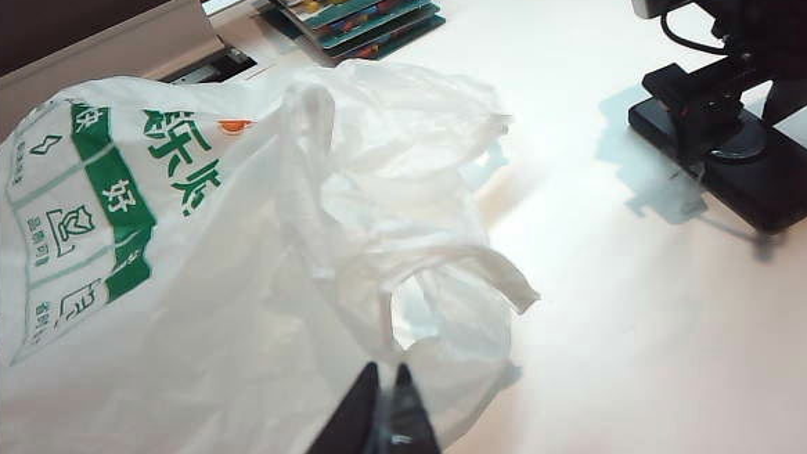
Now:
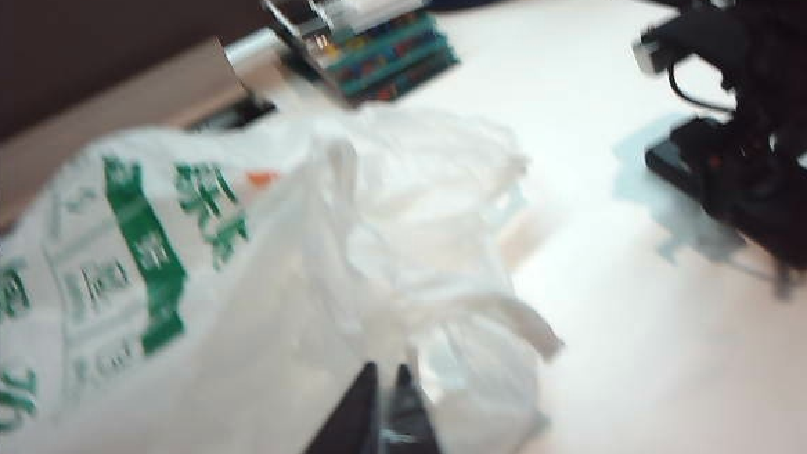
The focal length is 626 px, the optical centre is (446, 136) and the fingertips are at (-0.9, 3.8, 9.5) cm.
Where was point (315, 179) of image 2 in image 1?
[290, 124]
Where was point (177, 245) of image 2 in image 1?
[146, 190]
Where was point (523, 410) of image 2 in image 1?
[497, 359]
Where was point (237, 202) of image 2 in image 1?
[209, 149]
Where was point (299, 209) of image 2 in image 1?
[273, 155]
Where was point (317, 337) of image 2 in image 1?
[289, 282]
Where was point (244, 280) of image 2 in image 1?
[214, 225]
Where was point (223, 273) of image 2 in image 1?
[193, 218]
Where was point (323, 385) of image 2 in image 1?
[294, 332]
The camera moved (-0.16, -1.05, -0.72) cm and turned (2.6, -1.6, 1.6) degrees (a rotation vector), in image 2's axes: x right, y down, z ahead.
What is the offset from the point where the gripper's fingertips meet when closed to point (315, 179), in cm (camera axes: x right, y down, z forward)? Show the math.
In image 1: (290, 124)
Lens distortion: small
Without the rotation = (290, 124) rotated by (-2.6, 1.6, -1.6) degrees = (309, 156)
Disparity in y = 156 - 179 = -23 px
Pixels from centre = 156 - 136 = 20 px
Depth = (focal length * move down - pixels from centre * move ahead) / disparity = (626 * (-1.05) - 20 * (-0.72)) / (-23) = (-657.3 - (-14.4)) / (-23) = -642.9 / (-23) = 28.0 cm
Right of the camera = (x - centre x) * depth / focal length = (315 - 446) * 28.0 / 626 = -5.9 cm
Down from the camera = (y - centre y) * depth / focal length = (179 - 136) * 28.0 / 626 = 1.9 cm
Offset = (right, down, depth) - fingertips = (-5.9, 1.9, 28.0) - (-0.9, 3.8, 9.5) = (-5.0, -1.9, 18.5) cm
Between the fingers? no
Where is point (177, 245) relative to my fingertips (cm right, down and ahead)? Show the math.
In image 1: (146, 190)
Lens distortion: small
Without the rotation = (146, 190) rotated by (-2.6, 1.6, -1.6) degrees = (168, 226)
Disparity in y = 226 - 245 = -19 px
Pixels from centre = 226 - 136 = 90 px
Depth = (focal length * move down - pixels from centre * move ahead) / disparity = (626 * (-1.05) - 90 * (-0.72)) / (-19) = (-657.3 - (-64.8)) / (-19) = -592.5 / (-19) = 31.2 cm
Right of the camera = (x - centre x) * depth / focal length = (177 - 446) * 31.2 / 626 = -13.4 cm
Down from the camera = (y - centre y) * depth / focal length = (245 - 136) * 31.2 / 626 = 5.4 cm
Offset = (right, down, depth) - fingertips = (-13.4, 5.4, 31.2) - (-0.9, 3.8, 9.5) = (-12.5, 1.6, 21.7) cm
Between the fingers? no
